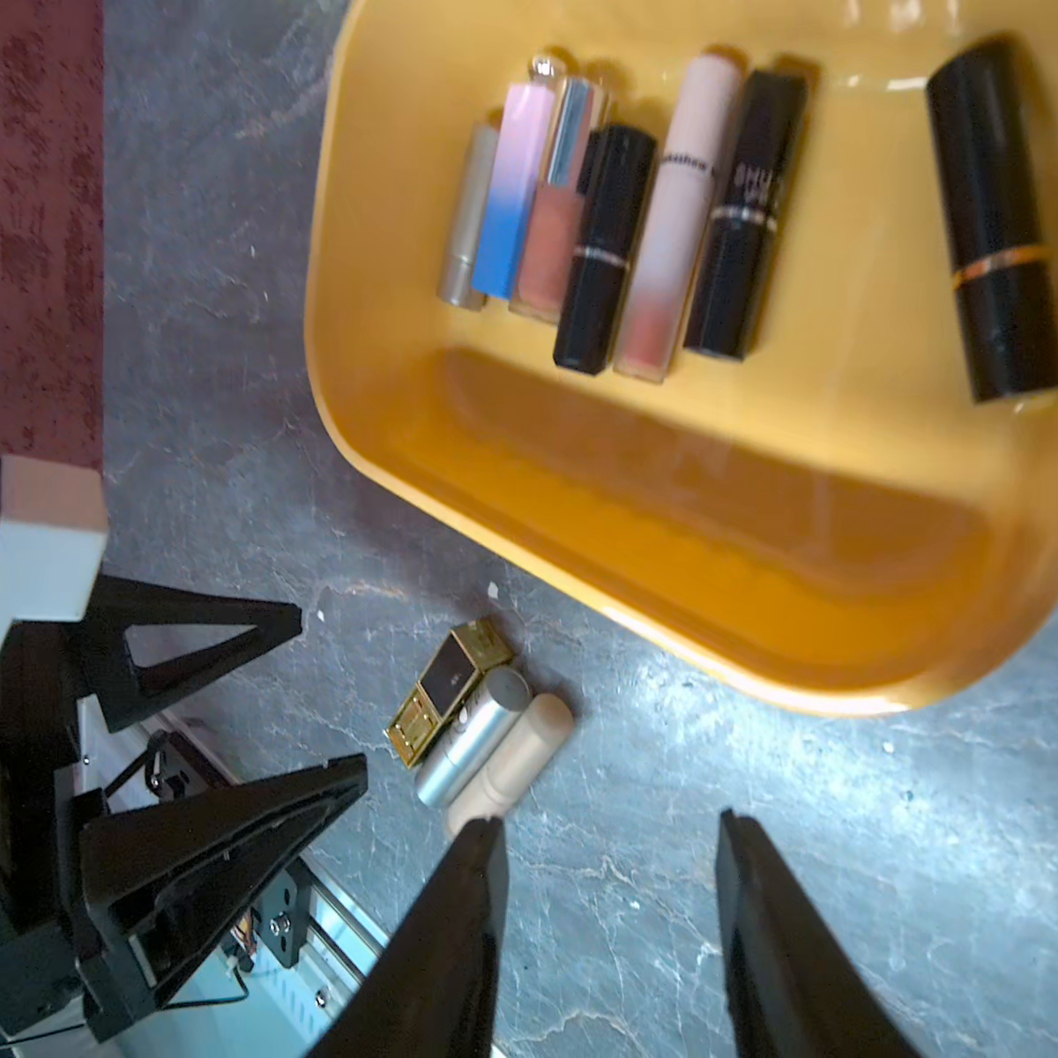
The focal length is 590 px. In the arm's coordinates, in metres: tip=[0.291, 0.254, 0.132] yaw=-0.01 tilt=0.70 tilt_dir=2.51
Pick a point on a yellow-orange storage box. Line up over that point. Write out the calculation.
Yellow-orange storage box: at (683, 631)
Spot straight below the gripper: (819, 656)
Error right in the image ≈ -0.016 m
Error up in the image ≈ 0.020 m
Image right, in the arm's axes = (cos(yaw), sin(yaw)) = (cos(-0.01), sin(-0.01)) = (1.000, -0.010)
Image up, in the arm's axes = (-sin(yaw), cos(yaw)) = (0.010, 1.000)
Move = error right × image right + error up × image up = -0.016 × (1.000, -0.010) + 0.020 × (0.010, 1.000) = (-0.016, 0.020) m
New position = tip + move = (0.291, 0.254) + (-0.016, 0.020) = (0.275, 0.274) m
Length of the move = √((-0.016)² + 0.020²) = 0.026 m
Already lined up (within 0.02 m)? 0.026 ≥ 0.02, so no
